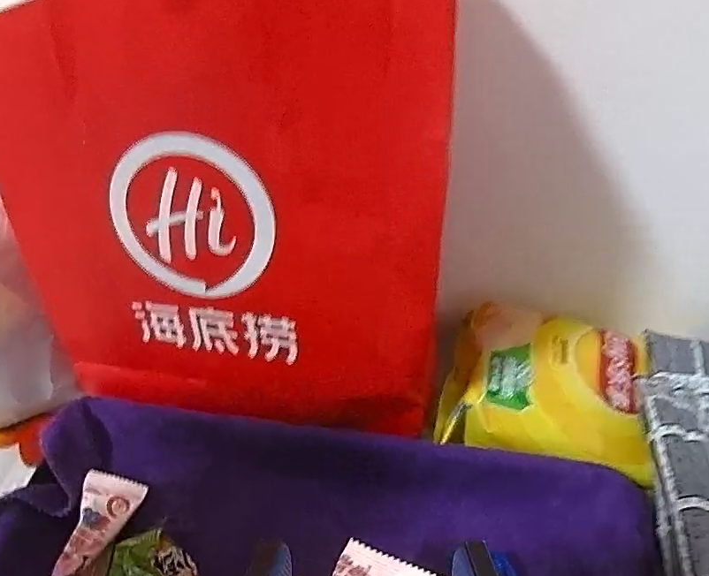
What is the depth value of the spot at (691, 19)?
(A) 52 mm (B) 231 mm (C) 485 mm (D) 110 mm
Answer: B
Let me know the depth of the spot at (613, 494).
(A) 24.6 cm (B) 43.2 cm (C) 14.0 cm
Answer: A
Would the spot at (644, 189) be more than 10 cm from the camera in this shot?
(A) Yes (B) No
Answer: A
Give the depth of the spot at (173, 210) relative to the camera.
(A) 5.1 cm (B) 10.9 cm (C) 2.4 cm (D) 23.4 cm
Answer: D
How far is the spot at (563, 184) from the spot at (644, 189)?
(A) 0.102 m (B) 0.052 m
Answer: B
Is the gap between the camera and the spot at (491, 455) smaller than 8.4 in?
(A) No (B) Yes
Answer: A
